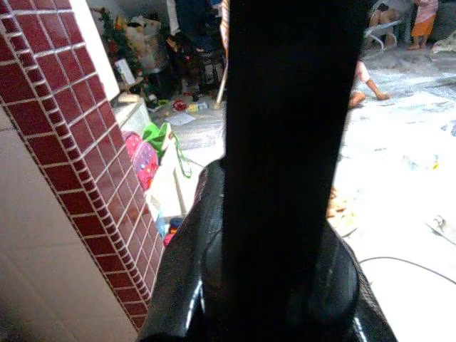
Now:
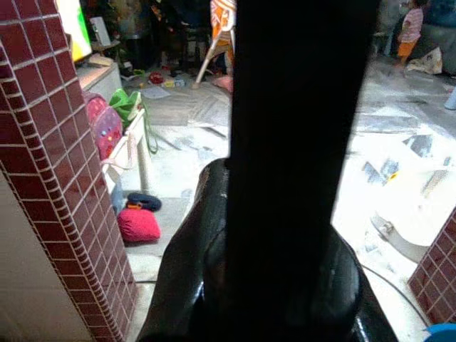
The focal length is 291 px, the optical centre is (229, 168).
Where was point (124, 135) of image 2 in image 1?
[160, 164]
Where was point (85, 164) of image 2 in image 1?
[132, 198]
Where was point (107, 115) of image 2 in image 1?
[143, 149]
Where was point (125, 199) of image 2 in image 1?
[167, 225]
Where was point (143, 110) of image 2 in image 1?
[174, 138]
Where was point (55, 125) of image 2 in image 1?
[105, 168]
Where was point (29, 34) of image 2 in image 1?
[77, 94]
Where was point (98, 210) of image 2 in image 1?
[147, 238]
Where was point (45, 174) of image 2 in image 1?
[101, 212]
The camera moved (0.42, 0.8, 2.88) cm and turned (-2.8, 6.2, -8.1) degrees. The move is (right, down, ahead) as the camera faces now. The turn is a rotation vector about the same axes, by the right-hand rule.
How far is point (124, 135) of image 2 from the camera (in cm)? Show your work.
In image 1: (160, 164)
Lens distortion: small
Without the rotation = (160, 164) rotated by (2.8, -6.2, 8.1) degrees = (128, 137)
Shift in x = 128 - 124 = 4 px, too small to triangulate
Depth by eye ≈ 91.3 cm
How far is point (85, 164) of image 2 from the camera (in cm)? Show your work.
In image 1: (132, 198)
Lens distortion: small
Without the rotation = (132, 198) rotated by (2.8, -6.2, 8.1) degrees = (94, 168)
Shift in x = 94 - 85 = 9 px, too small to triangulate
Depth by eye ≈ 56.9 cm
